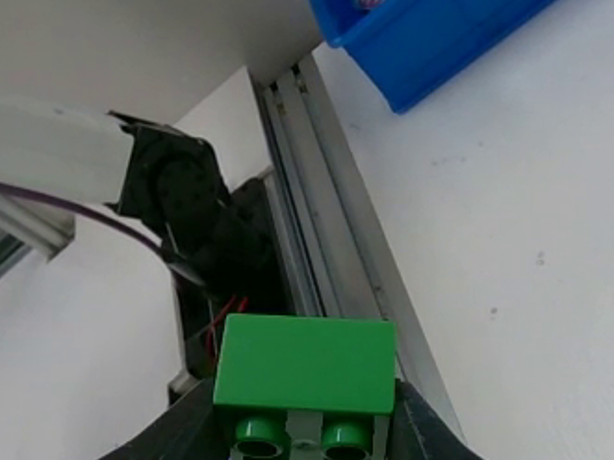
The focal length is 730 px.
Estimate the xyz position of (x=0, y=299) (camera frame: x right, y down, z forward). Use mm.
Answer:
(-373, 86, 896)

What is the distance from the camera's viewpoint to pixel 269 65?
804 mm

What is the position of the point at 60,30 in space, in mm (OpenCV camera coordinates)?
(-243, -195, 747)

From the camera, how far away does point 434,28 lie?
54.1 cm

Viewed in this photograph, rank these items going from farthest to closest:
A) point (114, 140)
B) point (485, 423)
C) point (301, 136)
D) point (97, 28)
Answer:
1. point (97, 28)
2. point (301, 136)
3. point (114, 140)
4. point (485, 423)

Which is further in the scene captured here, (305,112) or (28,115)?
(305,112)

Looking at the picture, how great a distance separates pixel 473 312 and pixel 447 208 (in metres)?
0.09

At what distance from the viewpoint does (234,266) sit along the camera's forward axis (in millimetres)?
551

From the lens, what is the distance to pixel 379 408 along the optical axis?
4.83 inches

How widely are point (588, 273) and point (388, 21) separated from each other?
24.0cm

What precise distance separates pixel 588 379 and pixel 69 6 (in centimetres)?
60.4

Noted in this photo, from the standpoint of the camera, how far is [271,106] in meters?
0.76

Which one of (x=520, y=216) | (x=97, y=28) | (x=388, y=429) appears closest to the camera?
(x=388, y=429)

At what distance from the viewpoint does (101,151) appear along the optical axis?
1.563 ft

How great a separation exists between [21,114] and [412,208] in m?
0.26

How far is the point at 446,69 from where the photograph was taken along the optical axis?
0.56 metres

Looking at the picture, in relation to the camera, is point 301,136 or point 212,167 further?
point 301,136

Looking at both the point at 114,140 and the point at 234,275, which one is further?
the point at 234,275

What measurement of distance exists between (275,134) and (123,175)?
256mm

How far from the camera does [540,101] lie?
494 millimetres

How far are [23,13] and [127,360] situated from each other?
1.161 feet

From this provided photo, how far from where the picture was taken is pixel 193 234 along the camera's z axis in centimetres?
51.9

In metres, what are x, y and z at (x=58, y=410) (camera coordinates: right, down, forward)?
(-0.229, 0.167, 0.666)
